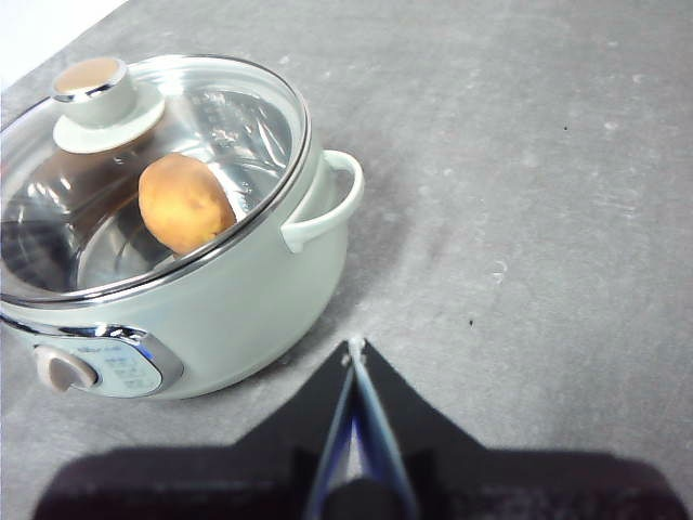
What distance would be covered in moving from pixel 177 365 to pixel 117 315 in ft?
0.177

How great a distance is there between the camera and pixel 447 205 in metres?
0.440

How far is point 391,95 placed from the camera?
564 millimetres

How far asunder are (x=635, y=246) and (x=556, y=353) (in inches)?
4.56

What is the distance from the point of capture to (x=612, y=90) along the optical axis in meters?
0.497

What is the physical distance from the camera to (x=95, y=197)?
403mm

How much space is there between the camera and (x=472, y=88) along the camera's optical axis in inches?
21.43

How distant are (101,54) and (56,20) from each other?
13.3cm

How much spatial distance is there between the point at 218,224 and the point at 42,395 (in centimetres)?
19.9

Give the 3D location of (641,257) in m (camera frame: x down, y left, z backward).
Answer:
(-0.001, -0.215, -0.369)

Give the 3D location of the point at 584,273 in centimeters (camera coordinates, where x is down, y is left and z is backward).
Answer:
(1.1, -17.3, -37.0)

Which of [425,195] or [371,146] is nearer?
[425,195]

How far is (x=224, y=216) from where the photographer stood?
0.360 metres

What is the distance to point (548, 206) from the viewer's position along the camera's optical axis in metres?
0.418

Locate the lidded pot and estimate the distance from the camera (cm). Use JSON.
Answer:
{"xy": [218, 294], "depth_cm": 27.7}

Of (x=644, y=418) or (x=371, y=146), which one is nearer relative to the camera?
(x=644, y=418)

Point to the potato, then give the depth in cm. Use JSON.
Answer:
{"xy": [185, 202], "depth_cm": 34.5}

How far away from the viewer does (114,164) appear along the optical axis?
404 millimetres

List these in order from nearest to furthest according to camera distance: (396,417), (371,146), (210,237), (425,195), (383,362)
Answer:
1. (396,417)
2. (383,362)
3. (210,237)
4. (425,195)
5. (371,146)
